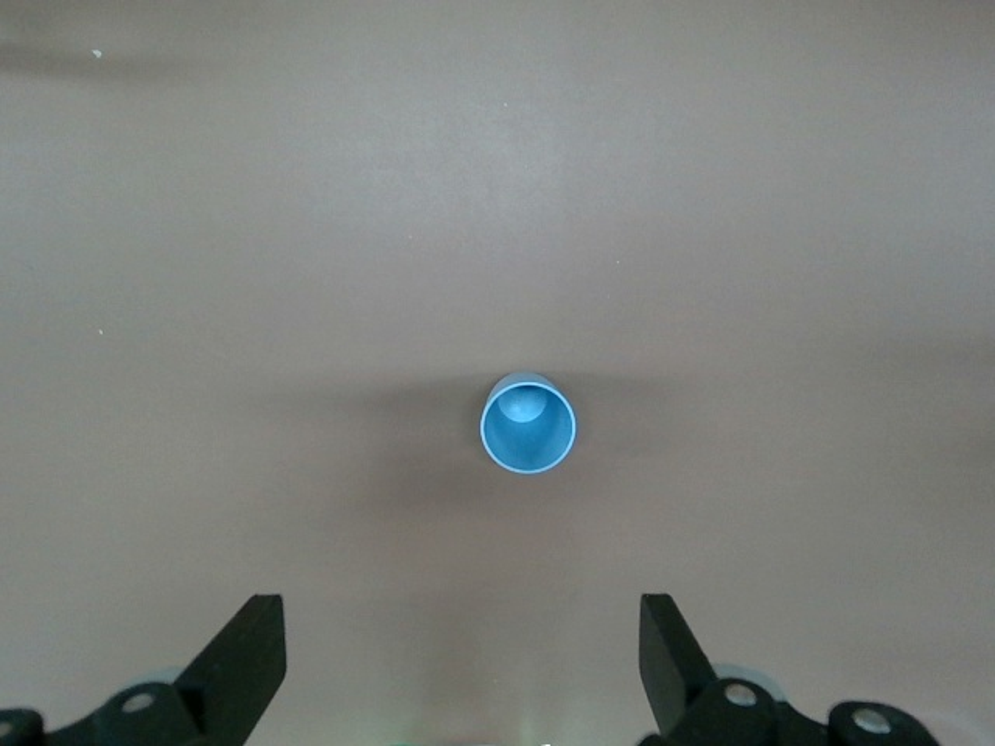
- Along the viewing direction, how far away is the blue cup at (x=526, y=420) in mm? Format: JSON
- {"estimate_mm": 592}
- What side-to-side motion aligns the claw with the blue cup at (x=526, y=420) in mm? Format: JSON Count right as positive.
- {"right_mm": 33}
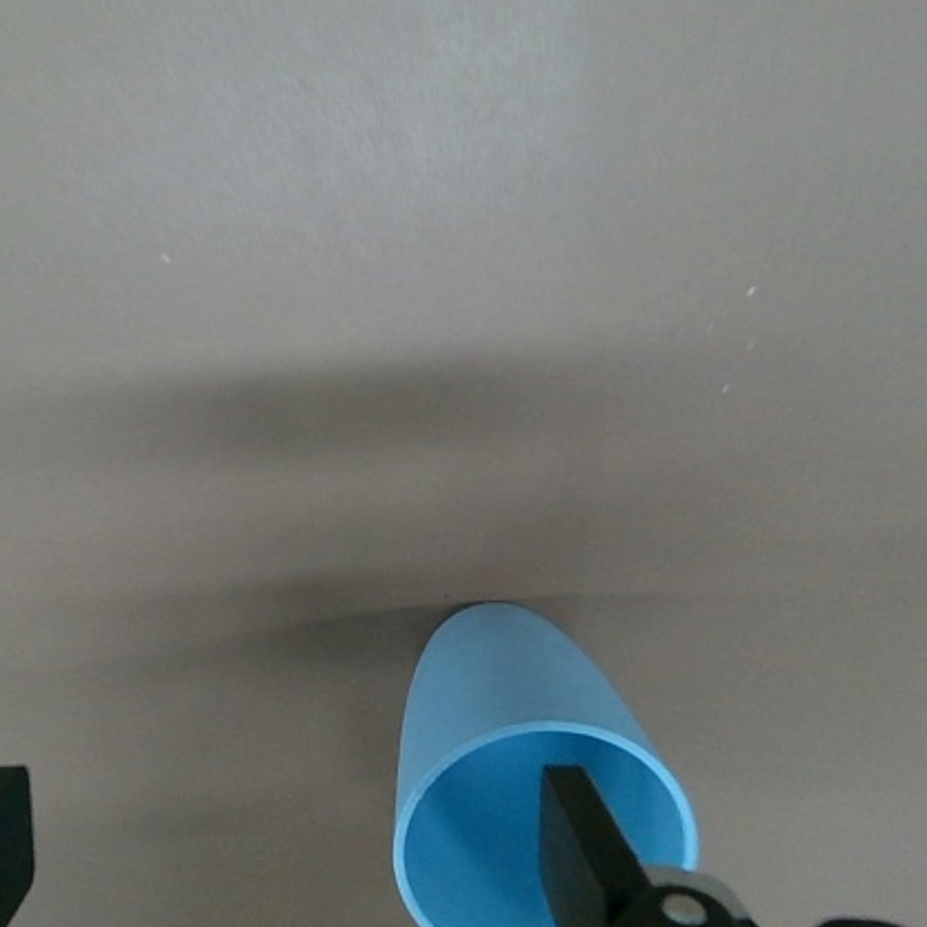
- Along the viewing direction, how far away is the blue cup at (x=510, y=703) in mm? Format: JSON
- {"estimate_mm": 232}
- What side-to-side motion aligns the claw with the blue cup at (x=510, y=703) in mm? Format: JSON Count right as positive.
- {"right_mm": 55}
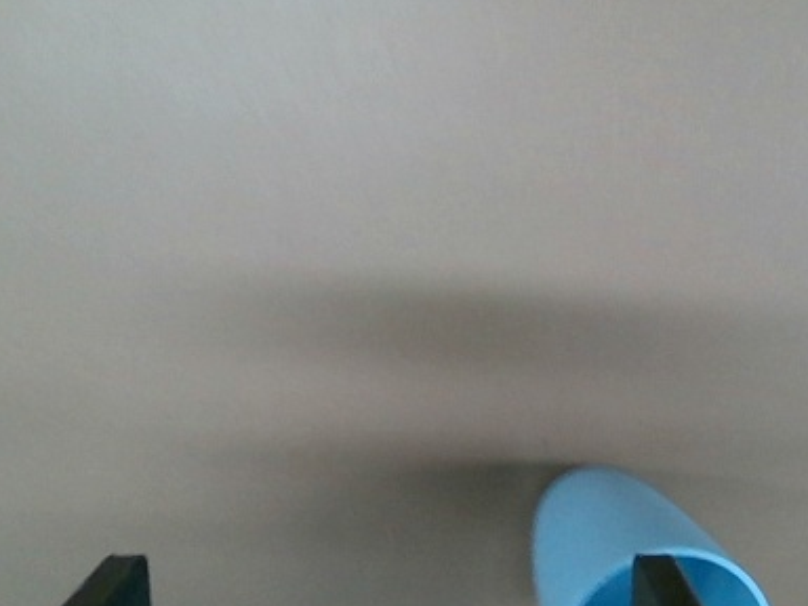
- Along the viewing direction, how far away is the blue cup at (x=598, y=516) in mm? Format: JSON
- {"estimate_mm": 321}
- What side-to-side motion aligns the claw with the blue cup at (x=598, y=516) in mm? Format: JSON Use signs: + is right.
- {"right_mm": 71}
